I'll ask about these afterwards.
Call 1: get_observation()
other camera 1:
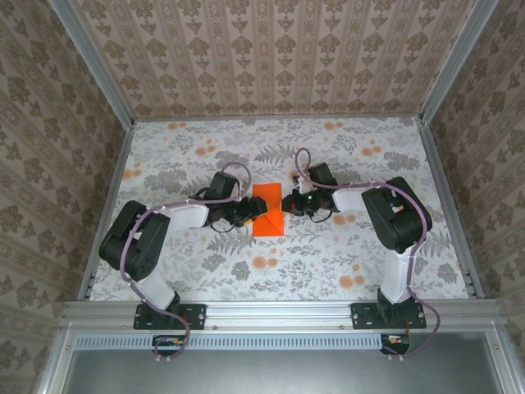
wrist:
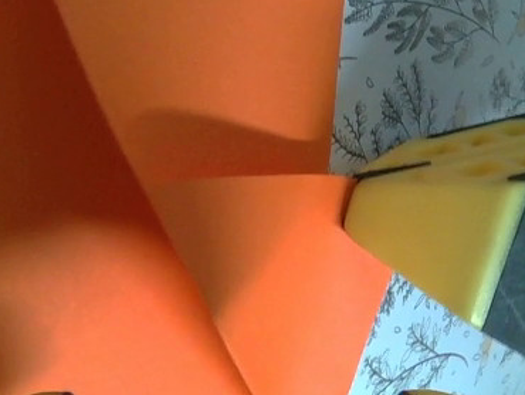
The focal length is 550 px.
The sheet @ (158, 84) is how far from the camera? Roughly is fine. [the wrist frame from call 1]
around 0.11 m
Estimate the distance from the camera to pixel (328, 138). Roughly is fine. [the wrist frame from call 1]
around 0.16 m
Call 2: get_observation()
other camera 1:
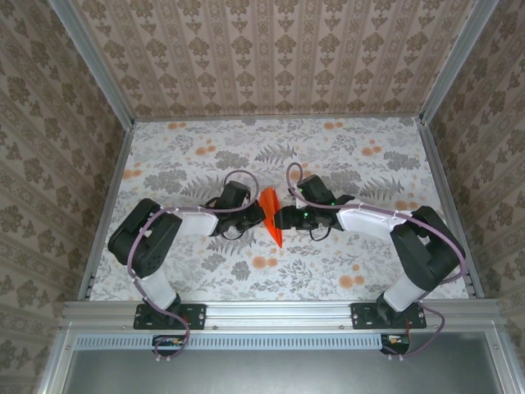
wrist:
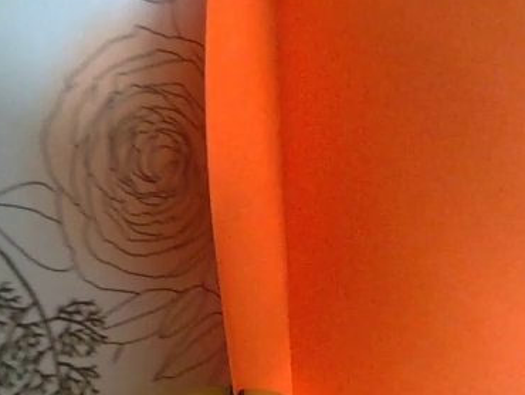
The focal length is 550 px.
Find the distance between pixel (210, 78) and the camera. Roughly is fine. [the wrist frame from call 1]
around 0.12 m
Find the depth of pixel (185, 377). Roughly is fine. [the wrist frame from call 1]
around 0.13 m
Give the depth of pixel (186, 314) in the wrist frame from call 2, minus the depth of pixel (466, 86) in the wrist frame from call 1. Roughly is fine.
-0.13 m
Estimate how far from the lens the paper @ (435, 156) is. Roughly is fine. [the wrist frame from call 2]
around 0.10 m
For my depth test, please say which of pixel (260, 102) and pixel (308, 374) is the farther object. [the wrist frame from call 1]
pixel (308, 374)
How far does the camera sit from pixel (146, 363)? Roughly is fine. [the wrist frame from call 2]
around 0.09 m
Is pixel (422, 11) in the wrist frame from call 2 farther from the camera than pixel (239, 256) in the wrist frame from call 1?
nope
